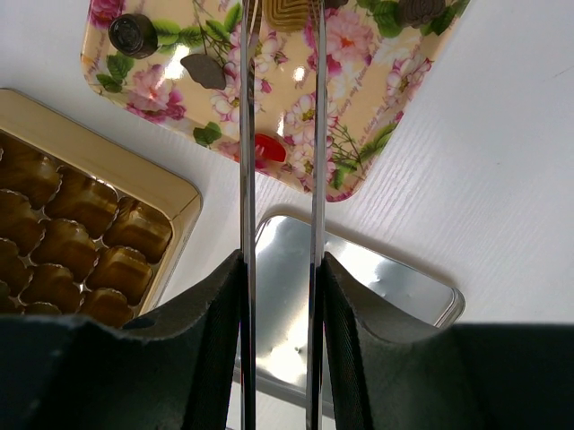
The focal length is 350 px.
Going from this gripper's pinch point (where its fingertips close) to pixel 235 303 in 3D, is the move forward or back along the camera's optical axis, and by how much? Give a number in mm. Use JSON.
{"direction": "back", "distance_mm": 31}

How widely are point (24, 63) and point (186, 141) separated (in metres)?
0.13

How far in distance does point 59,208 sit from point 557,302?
15.66 inches

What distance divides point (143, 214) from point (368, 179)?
180mm

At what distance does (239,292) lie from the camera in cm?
12.7

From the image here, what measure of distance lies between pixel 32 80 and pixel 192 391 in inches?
11.28

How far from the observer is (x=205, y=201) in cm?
28.3

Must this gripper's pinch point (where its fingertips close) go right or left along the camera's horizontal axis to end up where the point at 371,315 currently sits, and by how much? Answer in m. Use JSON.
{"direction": "right", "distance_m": 0.022}

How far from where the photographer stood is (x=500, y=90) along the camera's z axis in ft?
0.77

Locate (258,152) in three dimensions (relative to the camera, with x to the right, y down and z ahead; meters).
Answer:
(-0.021, -0.044, 0.252)

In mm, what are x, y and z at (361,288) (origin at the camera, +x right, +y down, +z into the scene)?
(22, 22, 104)

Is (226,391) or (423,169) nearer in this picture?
(226,391)

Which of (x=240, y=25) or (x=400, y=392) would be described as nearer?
(x=400, y=392)

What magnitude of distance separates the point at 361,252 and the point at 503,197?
0.11 m

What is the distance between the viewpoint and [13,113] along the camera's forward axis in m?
0.23

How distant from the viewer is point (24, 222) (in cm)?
27.6

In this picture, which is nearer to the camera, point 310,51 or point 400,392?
point 400,392

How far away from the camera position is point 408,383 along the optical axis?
0.05 metres

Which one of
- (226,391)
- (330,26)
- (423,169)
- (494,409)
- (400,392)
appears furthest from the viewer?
(423,169)

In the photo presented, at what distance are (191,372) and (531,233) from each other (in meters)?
0.29

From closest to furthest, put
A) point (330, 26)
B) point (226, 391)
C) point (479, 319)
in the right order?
point (226, 391), point (330, 26), point (479, 319)

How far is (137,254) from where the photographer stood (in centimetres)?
25.5

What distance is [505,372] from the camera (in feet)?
0.10

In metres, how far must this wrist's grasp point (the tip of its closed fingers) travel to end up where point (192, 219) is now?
0.14

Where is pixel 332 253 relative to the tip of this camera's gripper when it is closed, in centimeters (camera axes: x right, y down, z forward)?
(3.9, 1.4, 14.0)

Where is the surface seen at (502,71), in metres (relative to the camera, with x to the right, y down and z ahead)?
(0.141, -0.095, 0.229)

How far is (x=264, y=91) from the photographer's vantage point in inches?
9.60
